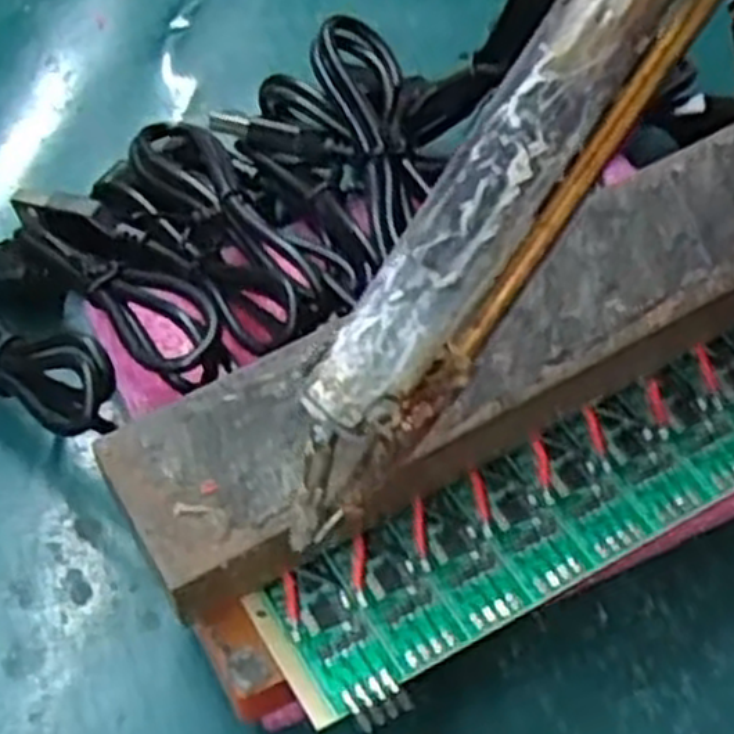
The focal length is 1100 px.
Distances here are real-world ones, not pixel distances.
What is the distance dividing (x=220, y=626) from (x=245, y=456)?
0.033 m

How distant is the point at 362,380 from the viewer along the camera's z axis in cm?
15.2

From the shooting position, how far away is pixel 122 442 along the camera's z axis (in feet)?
0.608

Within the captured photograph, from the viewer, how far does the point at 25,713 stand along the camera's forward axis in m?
0.210

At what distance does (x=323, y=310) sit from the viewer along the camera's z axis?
23.1cm

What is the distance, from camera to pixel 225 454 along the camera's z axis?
18.5cm

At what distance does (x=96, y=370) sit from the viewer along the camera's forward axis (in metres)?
0.211

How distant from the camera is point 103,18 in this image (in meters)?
0.336

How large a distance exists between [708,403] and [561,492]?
0.118ft

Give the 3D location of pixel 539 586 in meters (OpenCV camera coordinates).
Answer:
(0.030, 0.039, 0.199)

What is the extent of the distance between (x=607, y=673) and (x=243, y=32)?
216 millimetres

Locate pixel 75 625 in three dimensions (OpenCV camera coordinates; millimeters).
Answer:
(-60, 53, 221)

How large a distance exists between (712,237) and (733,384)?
0.031 m

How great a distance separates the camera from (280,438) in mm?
187

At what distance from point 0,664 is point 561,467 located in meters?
0.118

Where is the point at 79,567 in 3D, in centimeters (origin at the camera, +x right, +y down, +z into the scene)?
(-6.1, 4.3, 22.9)

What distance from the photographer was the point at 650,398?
22.1 cm
